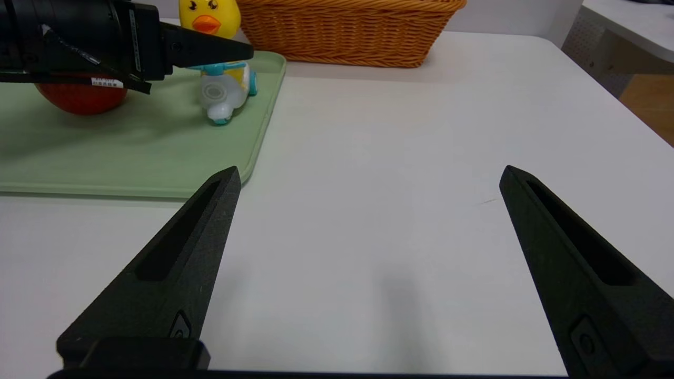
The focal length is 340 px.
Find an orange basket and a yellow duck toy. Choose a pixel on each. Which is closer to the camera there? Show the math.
Orange basket: pixel (380, 33), depth ≈ 40.6 cm
Yellow duck toy: pixel (209, 16), depth ≈ 28.1 cm
Compare the depths: 28.1 < 40.6
Closer to the camera: yellow duck toy
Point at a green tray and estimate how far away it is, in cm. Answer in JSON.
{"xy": [144, 150], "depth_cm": 29.9}
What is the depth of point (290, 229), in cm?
24.3
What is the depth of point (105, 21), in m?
0.233
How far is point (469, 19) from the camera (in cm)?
55.4
